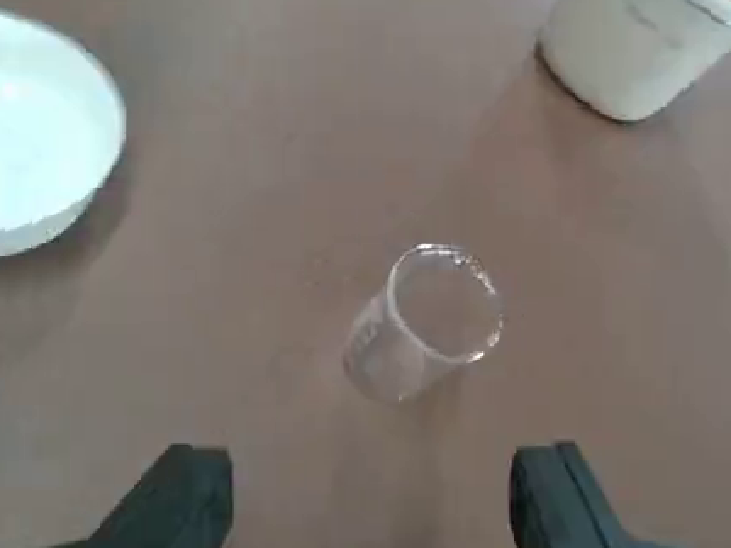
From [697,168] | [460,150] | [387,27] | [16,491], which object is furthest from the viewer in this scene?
[697,168]

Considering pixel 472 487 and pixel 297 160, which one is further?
pixel 297 160

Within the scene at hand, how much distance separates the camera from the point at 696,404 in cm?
42.2

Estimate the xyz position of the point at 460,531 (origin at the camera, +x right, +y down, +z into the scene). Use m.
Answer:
(0.047, 0.128, 0.326)

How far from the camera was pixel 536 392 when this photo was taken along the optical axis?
0.381m

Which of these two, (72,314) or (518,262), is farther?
(518,262)

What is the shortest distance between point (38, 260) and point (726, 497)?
0.412m

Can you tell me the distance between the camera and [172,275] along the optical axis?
33.4 centimetres

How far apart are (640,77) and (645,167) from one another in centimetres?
7.6

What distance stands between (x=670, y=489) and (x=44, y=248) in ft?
1.205

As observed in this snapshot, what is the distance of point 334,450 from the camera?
12.73 inches

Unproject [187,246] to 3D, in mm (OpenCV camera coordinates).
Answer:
(-91, -14, 344)

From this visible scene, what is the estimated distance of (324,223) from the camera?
382 mm

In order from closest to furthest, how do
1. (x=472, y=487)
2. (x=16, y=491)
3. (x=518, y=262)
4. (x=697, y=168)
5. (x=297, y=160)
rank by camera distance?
1. (x=16, y=491)
2. (x=472, y=487)
3. (x=297, y=160)
4. (x=518, y=262)
5. (x=697, y=168)

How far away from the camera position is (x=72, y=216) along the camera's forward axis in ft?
0.967

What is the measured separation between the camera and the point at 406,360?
0.313 metres

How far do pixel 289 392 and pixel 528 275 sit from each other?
0.587ft

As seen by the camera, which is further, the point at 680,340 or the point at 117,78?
the point at 680,340

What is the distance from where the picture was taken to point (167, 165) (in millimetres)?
361

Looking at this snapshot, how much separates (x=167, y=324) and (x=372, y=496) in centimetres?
12.8

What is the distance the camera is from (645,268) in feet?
1.522

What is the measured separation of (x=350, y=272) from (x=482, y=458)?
0.124 m

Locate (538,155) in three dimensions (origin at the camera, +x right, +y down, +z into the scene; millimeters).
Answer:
(129, -89, 477)
